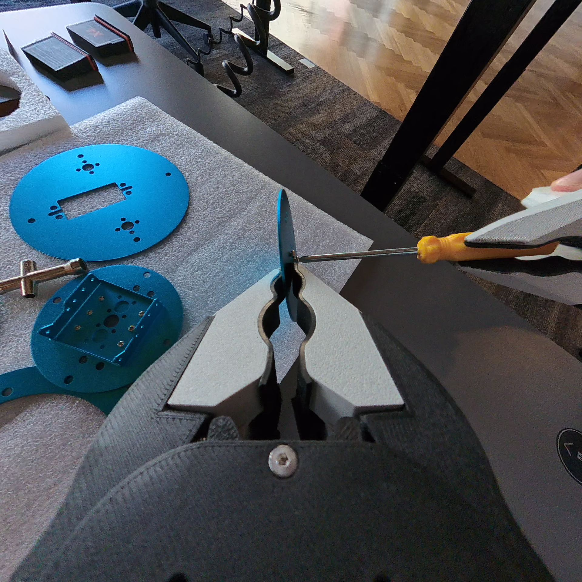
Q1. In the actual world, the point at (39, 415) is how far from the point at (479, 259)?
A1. 25.5 centimetres

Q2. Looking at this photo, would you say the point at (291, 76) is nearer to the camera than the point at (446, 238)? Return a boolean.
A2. false

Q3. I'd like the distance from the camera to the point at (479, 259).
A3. 14.1 centimetres

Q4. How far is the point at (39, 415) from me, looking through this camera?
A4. 12.8 centimetres

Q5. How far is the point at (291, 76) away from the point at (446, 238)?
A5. 210.0 centimetres

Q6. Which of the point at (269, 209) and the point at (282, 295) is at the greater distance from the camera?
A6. the point at (269, 209)

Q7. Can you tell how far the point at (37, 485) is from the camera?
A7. 11.6 centimetres

